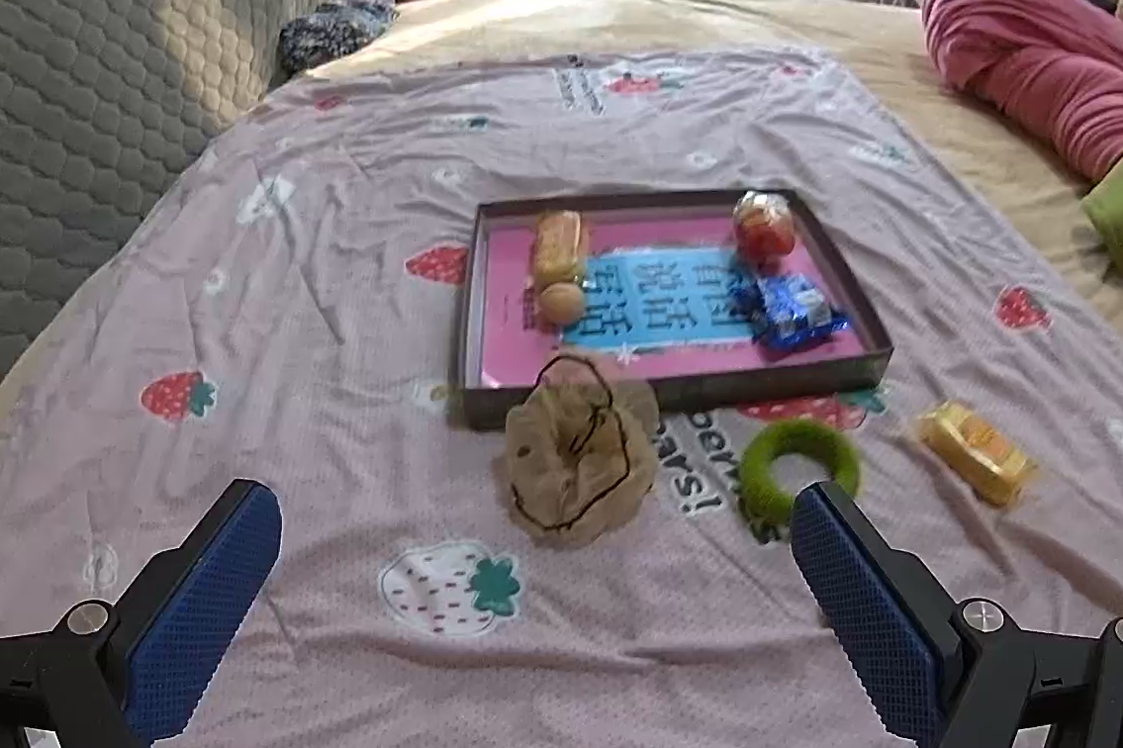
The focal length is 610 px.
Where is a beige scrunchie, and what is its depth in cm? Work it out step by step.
Location: (580, 458)
Opposite edges: (576, 543), (585, 358)
Size in pixels = √((585 − 576)² + (543 − 358)²) = 185 px
Physical size ≈ 10.7 cm
Depth = focal length × physical size / size in pixels = 610 × 10.7 / 185 = 35.3 cm
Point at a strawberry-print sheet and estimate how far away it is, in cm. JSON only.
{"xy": [448, 712], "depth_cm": 24.3}
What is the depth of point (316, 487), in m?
0.352
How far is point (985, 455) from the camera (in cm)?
29.6
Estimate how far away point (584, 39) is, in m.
1.107
